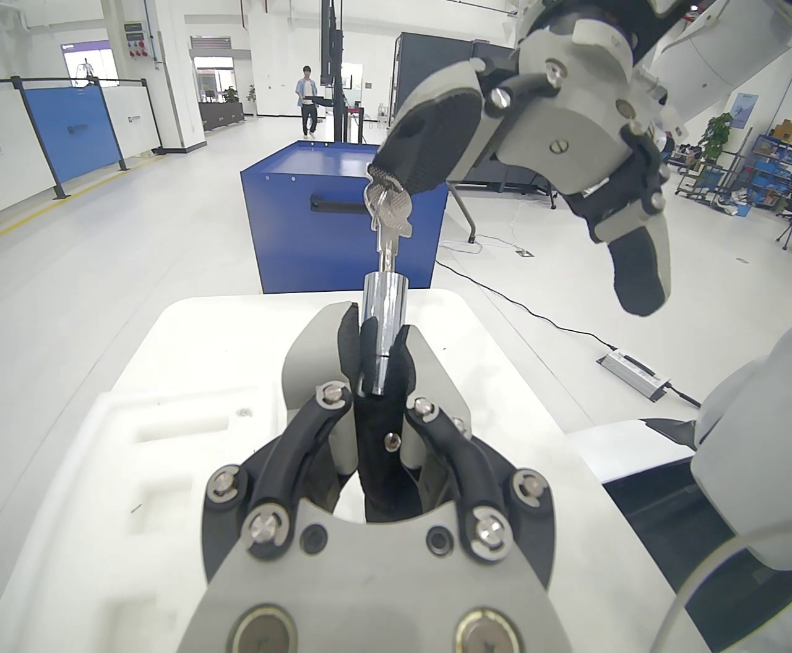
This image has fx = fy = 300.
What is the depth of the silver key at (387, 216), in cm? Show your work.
Physical span ≈ 1.8 cm
Edge pixels: (372, 220), (410, 212)
Span in the image = √((410 - 372)² + (220 - 212)²) = 39 px
Depth = focal length · physical span / span in the image = 300 · 1.8 / 39 = 13.8 cm
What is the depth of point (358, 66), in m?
5.222
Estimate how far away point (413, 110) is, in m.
0.108
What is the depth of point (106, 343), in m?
1.311
